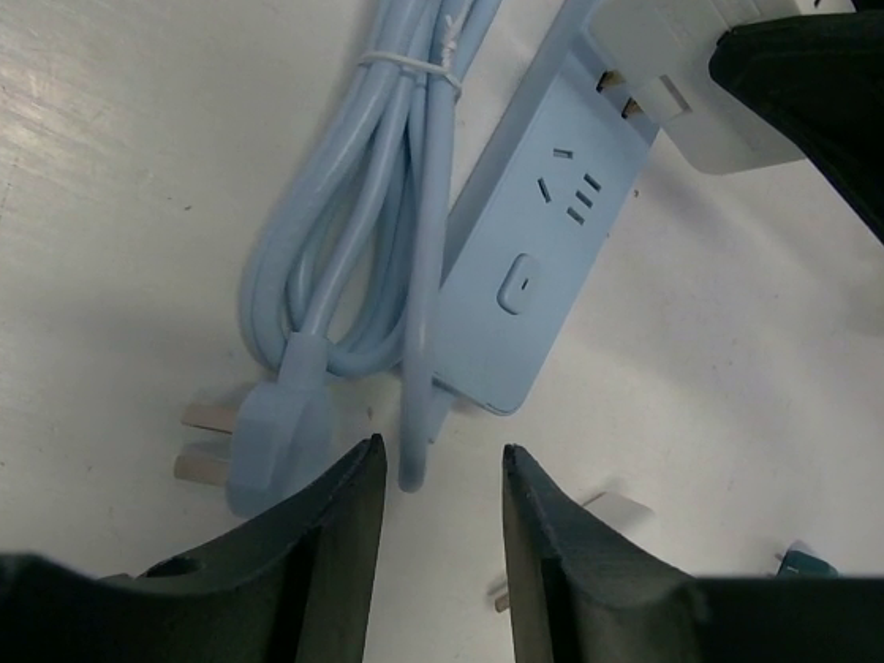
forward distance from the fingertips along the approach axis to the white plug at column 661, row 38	85 millimetres
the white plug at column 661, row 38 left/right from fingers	Right: 54 millimetres
